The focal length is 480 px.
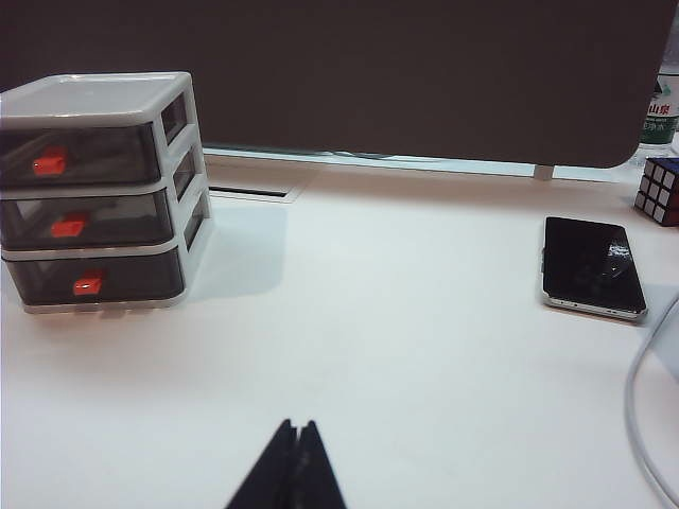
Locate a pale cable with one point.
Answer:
(630,403)

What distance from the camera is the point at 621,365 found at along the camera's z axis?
328 millimetres

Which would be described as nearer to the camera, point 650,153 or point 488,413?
point 488,413

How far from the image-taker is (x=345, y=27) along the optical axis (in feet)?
1.93

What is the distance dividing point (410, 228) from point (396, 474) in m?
0.30

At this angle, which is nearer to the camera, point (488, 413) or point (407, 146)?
point (488, 413)

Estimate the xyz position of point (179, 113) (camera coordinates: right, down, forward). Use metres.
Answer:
(-0.145, -0.121, 0.422)

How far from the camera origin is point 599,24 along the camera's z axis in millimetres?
511

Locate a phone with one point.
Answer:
(593, 268)

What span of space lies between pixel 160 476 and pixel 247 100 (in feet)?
1.75

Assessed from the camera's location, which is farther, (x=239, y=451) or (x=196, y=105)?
(x=196, y=105)

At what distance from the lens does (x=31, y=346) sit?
35.5 centimetres

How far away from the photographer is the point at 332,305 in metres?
0.39

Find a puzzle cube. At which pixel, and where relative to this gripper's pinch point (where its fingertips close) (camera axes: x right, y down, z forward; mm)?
[658,191], offset (340, -102, 418)

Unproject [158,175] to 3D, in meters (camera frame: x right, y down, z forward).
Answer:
(-0.135, -0.056, 0.350)

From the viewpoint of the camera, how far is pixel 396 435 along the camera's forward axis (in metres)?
0.28

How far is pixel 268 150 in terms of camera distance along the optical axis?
738 millimetres

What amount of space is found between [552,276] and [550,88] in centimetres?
25.8

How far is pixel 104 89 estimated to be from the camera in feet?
1.31

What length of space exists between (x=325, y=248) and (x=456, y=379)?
20.5 centimetres
